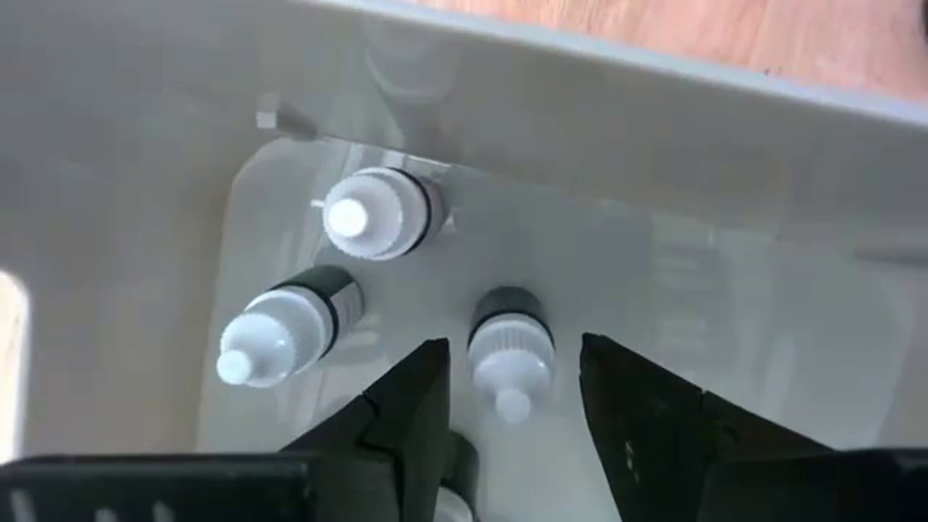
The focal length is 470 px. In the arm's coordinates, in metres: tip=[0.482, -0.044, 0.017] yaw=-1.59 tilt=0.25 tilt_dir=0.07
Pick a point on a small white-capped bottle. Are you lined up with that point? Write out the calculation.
Small white-capped bottle: pixel (511, 348)
Where the gripper would land: (511, 347)
Gap right in the picture ≈ -0.001 m
Gap up in the picture ≈ 0.007 m
Picture right, in the arm's axes = (cos(yaw), sin(yaw)) = (cos(-1.59), sin(-1.59)) = (-0.019, -1.000)
Picture up, in the arm's axes = (-sin(yaw), cos(yaw)) = (1.000, -0.019)
Move = gap right × picture right + gap up × picture up = -0.001 × (-0.019, -1.000) + 0.007 × (1.000, -0.019) = (0.007, 0.001) m
New position = tip + move = (0.482, -0.044) + (0.007, 0.001) = (0.489, -0.043) m
Length of the move = √(0.007² + 0.001²) = 0.007 m
Lined up (within 0.02 m)? 0.007 < 0.02, so yes
